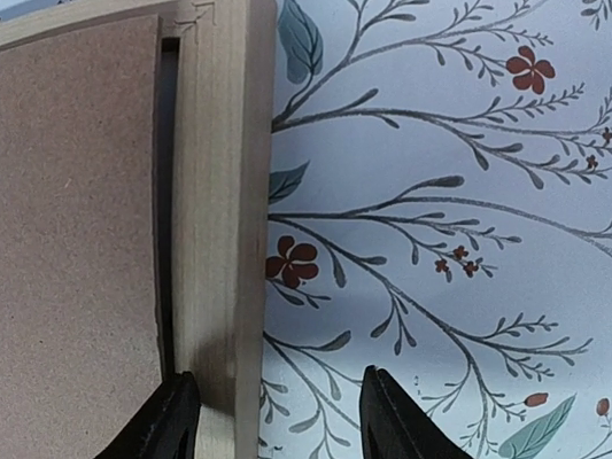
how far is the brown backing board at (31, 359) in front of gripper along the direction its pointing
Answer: 0.011 m.
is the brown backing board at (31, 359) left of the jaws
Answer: Yes.
